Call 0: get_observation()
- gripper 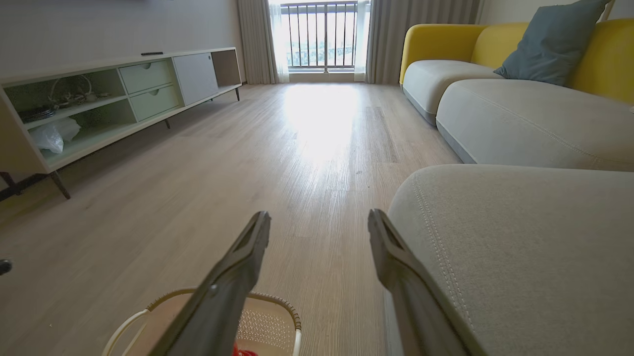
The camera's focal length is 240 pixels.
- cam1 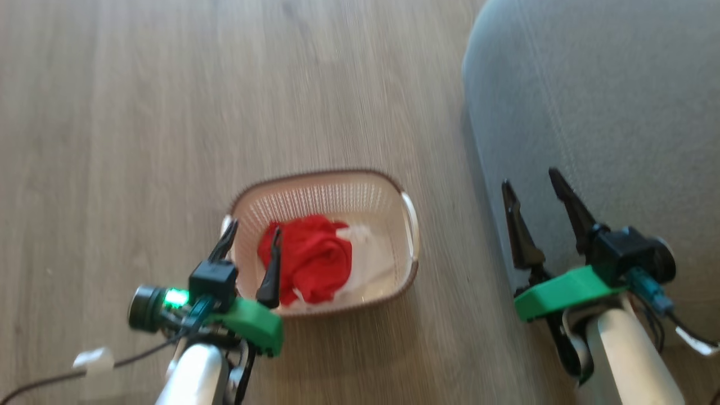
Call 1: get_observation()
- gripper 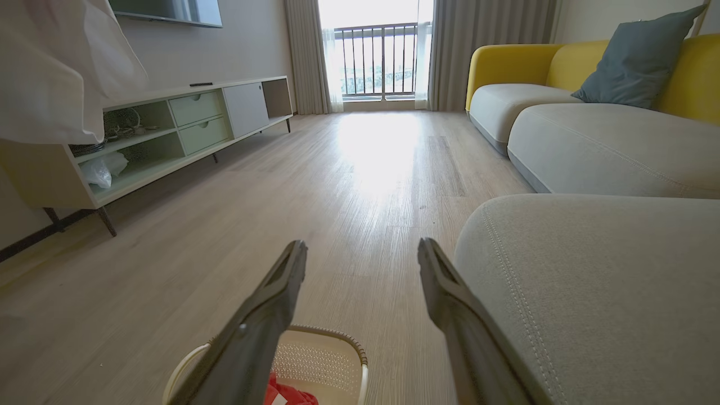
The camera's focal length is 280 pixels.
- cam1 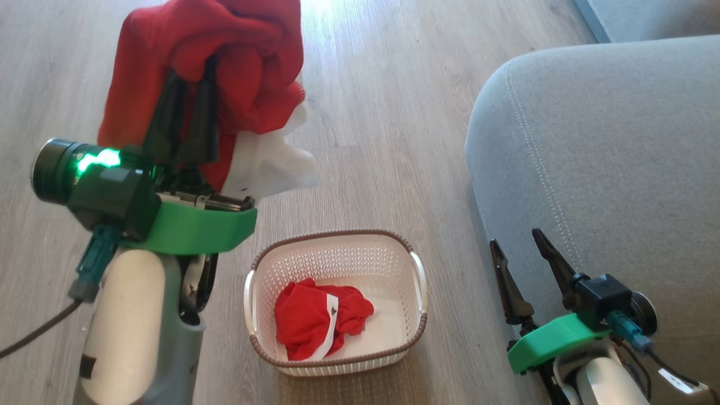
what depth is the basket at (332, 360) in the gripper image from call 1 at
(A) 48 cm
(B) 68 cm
A
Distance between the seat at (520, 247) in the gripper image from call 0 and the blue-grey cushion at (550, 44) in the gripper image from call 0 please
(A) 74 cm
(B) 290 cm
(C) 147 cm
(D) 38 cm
C
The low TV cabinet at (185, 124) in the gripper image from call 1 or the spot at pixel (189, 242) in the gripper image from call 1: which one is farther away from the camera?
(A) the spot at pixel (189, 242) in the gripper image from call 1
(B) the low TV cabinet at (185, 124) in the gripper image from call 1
B
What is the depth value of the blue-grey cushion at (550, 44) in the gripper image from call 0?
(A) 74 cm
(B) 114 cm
B
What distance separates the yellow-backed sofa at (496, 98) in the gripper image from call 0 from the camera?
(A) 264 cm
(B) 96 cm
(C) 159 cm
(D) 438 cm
B
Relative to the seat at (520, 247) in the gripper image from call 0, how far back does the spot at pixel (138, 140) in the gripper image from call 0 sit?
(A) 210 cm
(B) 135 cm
B
